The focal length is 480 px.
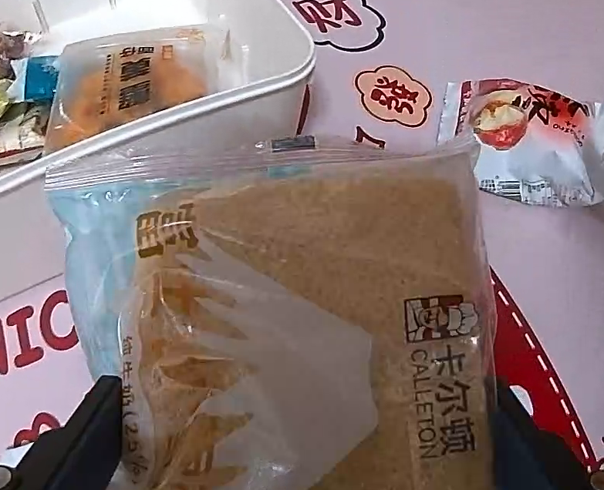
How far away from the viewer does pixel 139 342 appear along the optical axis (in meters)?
0.10

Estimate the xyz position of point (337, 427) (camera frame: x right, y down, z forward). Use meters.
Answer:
(0.007, 0.037, 0.091)

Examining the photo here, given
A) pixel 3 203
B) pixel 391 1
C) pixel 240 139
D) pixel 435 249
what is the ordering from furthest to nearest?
pixel 391 1 → pixel 240 139 → pixel 3 203 → pixel 435 249

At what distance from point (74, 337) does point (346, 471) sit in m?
0.17

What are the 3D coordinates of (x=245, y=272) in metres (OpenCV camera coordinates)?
(-0.013, 0.006, 0.110)

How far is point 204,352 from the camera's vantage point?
99 mm

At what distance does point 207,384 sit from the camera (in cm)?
9.5

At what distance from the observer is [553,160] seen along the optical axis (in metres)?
0.23

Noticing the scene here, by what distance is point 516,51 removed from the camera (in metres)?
0.33

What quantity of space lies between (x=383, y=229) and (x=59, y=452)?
0.09 metres

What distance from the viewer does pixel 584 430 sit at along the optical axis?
0.20 metres

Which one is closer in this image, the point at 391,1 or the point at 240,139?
the point at 240,139

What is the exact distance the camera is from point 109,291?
114 millimetres

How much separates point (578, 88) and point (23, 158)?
39.5 centimetres

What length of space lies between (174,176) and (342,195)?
4.7cm

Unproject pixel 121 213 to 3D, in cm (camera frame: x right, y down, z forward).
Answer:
(-5.0, -0.9, 12.6)

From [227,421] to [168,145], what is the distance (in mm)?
121

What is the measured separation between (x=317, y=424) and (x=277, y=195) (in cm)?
5.8

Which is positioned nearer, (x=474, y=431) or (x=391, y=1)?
(x=474, y=431)

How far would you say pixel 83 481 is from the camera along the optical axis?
0.250 ft

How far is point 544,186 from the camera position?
0.24m

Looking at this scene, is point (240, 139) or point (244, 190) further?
point (240, 139)

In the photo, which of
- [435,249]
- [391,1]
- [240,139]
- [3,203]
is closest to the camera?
[435,249]
